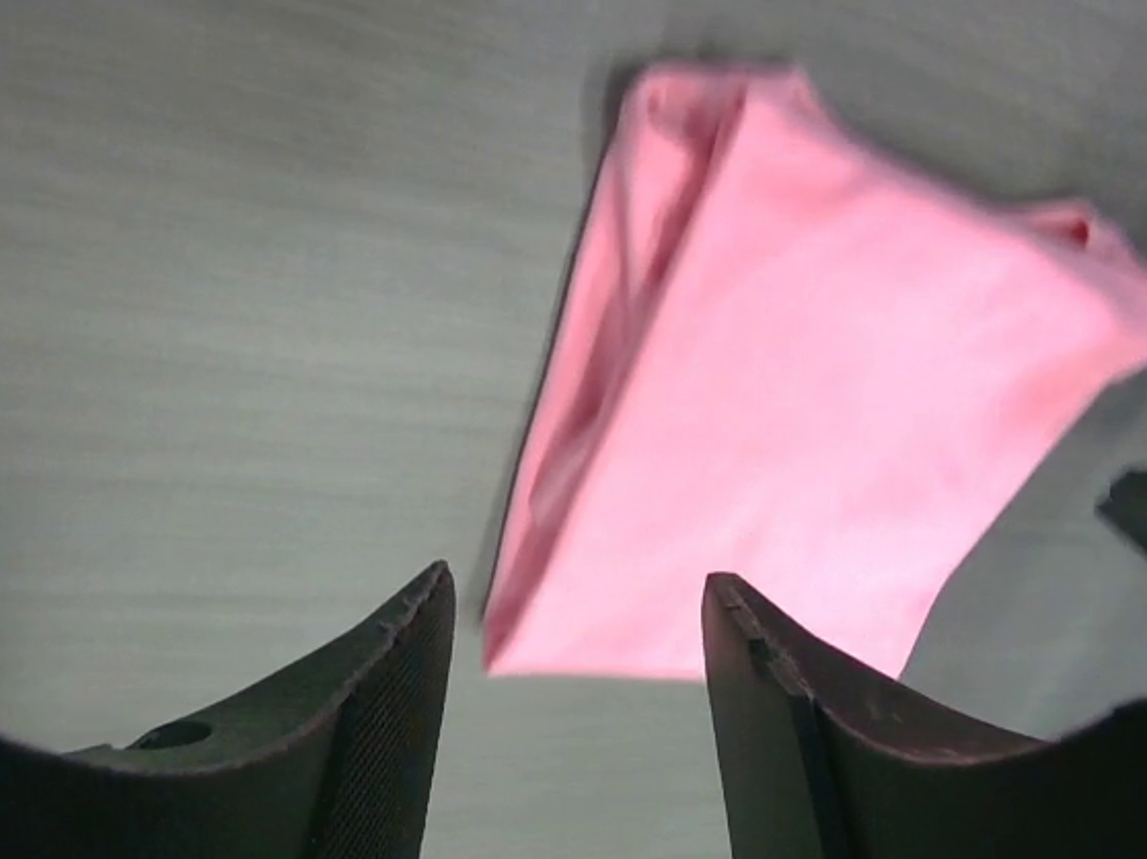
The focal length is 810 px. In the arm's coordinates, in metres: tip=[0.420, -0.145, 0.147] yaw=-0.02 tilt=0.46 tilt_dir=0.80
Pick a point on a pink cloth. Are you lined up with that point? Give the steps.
Pink cloth: pixel (821, 358)
Where the gripper would land: (454, 328)
Error right in the picture ≈ 0.115 m
Error up in the picture ≈ -0.012 m
Picture right, in the arm's axes = (cos(yaw), sin(yaw)) = (cos(-0.02), sin(-0.02)) = (1.000, -0.020)
Picture up, in the arm's axes = (-sin(yaw), cos(yaw)) = (0.020, 1.000)
Move = error right · picture right + error up · picture up = 0.115 · (1.000, -0.020) + (-0.012) · (0.020, 1.000) = (0.115, -0.014) m
New position = tip + move = (0.420, -0.145) + (0.115, -0.014) = (0.535, -0.159) m
Distance to move = √(0.115² + (-0.014)²) = 0.116 m
Lined up (within 0.02 m)? 0.116 ≥ 0.02, so no
